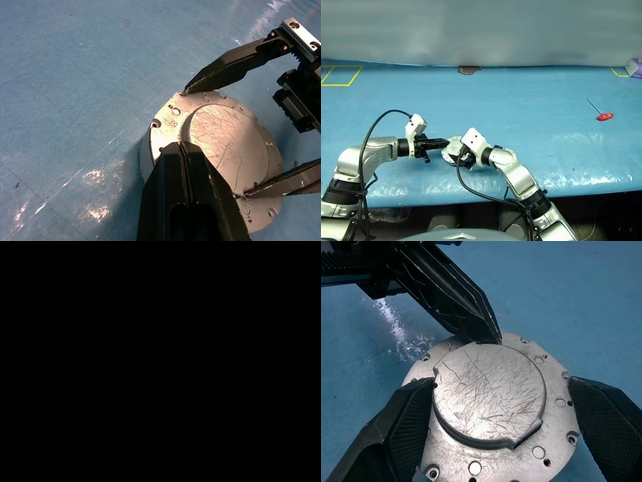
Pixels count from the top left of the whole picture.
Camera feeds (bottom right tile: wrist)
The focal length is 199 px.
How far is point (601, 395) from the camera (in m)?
0.075
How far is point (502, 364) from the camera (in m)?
0.104
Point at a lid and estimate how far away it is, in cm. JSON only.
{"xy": [489, 386], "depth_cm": 9.7}
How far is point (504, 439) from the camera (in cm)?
8.1
